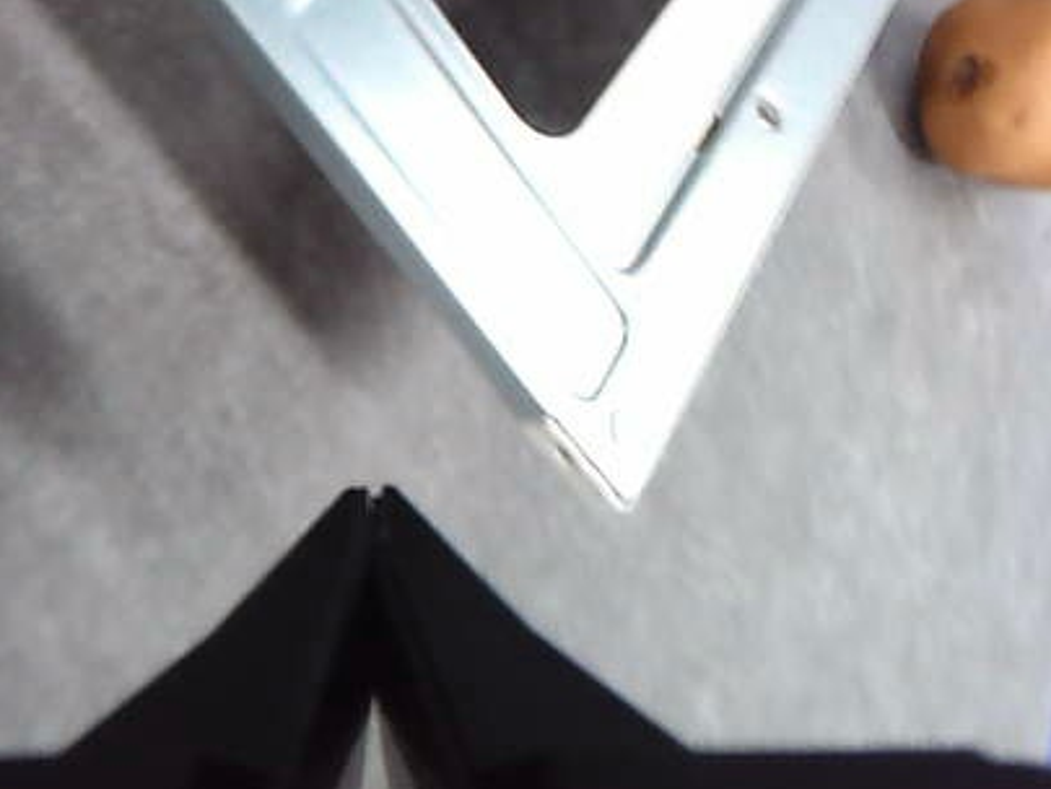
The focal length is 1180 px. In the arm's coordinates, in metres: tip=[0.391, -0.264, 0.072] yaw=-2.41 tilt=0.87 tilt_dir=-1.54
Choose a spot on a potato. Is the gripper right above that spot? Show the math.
Potato: at (1044, 76)
Going straight down, the gripper lands at: (128, 583)
Gap right in the picture ~ 0.248 m
Gap up in the picture ~ 0.137 m
Picture right, in the arm's axes = (cos(yaw), sin(yaw)) = (cos(-2.41), sin(-2.41)) = (-0.744, -0.668)
Picture up, in the arm's axes = (-sin(yaw), cos(yaw)) = (0.668, -0.744)
Move = gap right * picture right + gap up * picture up = 0.248 * (-0.744, -0.668) + 0.137 * (0.668, -0.744) = (-0.093, -0.268) m
New position = tip + move = (0.391, -0.264) + (-0.093, -0.268) = (0.298, -0.532) m
Length of the move = sqrt((-0.093)**2 + (-0.268)**2) = 0.284 m
Lined up (within 0.02 m)? 0.284 >= 0.02, so no
